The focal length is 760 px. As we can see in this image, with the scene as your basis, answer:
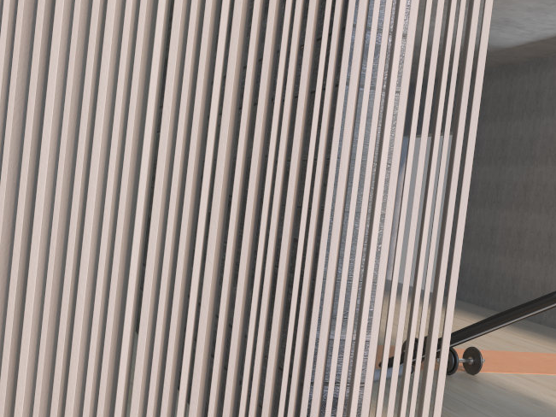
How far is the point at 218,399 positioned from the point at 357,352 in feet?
1.01

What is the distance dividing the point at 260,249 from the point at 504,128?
7.57 meters

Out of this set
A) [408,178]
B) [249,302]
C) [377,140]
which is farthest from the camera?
[249,302]

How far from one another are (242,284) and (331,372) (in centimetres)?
28

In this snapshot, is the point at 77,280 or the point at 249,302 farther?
the point at 249,302

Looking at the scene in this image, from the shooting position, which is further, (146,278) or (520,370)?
(520,370)

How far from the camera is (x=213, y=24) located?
1.47 metres

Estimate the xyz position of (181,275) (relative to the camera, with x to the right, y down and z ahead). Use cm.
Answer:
(-18, 13, 145)

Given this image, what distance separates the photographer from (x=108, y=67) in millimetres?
1391

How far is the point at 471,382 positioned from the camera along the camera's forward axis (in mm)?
4447

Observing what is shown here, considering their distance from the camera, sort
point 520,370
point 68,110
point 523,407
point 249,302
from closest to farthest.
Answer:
point 68,110 → point 249,302 → point 523,407 → point 520,370

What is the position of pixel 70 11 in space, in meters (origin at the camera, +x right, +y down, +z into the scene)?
(-0.37, -0.35, 1.39)

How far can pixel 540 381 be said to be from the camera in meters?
4.70

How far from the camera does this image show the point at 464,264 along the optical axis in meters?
8.99

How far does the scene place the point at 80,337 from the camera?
1.40 m

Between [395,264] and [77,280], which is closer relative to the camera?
[77,280]

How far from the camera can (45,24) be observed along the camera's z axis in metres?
1.37

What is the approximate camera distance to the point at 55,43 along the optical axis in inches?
53.6

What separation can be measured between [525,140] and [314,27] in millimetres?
7117

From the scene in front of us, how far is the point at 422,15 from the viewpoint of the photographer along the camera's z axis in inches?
274

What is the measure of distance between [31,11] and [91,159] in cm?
28

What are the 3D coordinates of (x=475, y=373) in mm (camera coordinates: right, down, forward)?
(1225, 1026, 4647)

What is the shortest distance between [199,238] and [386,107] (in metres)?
0.48
